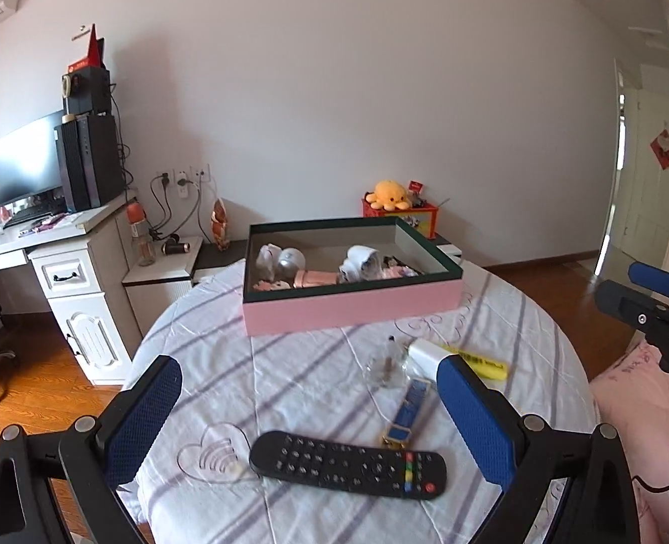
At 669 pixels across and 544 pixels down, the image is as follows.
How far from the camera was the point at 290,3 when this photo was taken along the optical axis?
1015mm

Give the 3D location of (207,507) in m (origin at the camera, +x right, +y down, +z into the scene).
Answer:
(-0.087, 0.173, 0.162)

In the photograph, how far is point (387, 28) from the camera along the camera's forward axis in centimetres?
117.0

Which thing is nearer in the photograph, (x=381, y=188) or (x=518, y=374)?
(x=518, y=374)

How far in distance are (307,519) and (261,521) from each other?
3.2cm

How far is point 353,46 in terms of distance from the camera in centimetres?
118.2

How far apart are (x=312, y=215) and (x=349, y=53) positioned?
0.836 metres

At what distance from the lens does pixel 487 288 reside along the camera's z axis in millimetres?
449

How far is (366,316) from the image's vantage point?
0.376 m

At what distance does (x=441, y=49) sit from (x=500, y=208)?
1054 mm

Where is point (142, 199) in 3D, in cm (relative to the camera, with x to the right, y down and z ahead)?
(-90.0, -34.6, 122.7)

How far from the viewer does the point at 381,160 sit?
1.470m

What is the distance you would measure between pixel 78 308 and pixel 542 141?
2.745m

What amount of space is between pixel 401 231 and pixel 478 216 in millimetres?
1460

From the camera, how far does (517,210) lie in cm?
183.8

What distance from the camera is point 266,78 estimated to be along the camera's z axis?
116.4 cm

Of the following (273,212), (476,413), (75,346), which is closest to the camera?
(476,413)

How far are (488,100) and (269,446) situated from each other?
194.5cm

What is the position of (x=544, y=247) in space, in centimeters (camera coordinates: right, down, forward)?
(171.4, -18.6, 208.2)

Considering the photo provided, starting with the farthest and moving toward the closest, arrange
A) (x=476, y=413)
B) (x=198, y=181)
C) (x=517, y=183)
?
1. (x=517, y=183)
2. (x=198, y=181)
3. (x=476, y=413)

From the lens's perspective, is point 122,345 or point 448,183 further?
point 448,183

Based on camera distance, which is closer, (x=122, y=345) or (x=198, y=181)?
(x=122, y=345)

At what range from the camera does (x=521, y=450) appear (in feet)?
0.194
